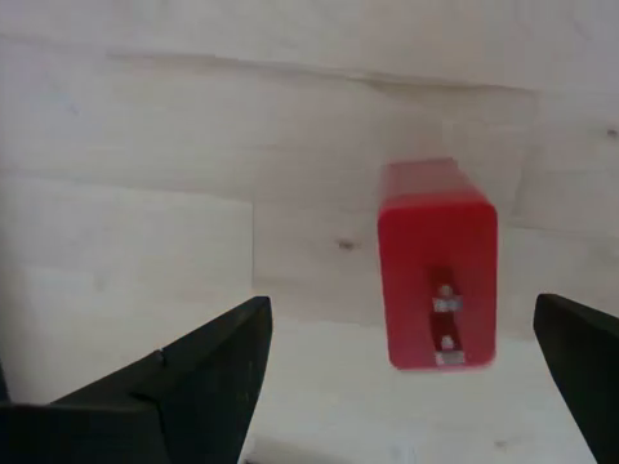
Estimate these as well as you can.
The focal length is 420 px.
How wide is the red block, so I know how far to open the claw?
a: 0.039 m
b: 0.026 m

b

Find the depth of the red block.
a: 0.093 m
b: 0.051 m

a

